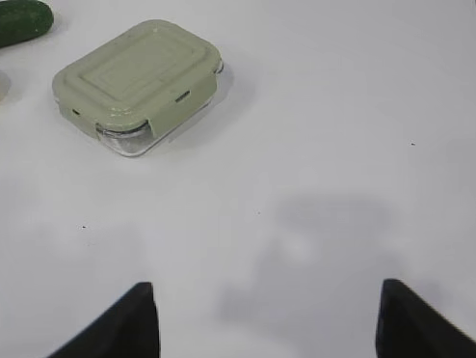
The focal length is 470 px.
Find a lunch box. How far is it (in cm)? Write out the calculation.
Pixel: (139, 86)
Opposite edges: (77, 128), (214, 46)
Size in pixels = sqrt((214 - 77)^2 + (128 - 46)^2) = 160 px
True size ≈ 14.6 cm
Distance from the camera = focal length * true size / size in pixels = 470 * 14.6 / 160 = 42.9 cm
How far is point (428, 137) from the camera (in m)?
0.479
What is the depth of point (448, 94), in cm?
51.9
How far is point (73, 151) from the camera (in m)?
0.442
